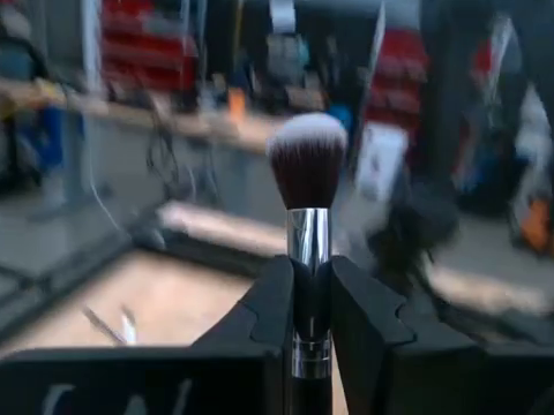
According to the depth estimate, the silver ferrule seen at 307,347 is 9.7 cm from the camera.
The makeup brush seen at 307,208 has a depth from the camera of 10.4 cm.
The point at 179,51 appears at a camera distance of 416.1 cm.
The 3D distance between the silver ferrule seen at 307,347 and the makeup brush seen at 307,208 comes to 3.7 cm.
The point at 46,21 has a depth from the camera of 397.0 cm.
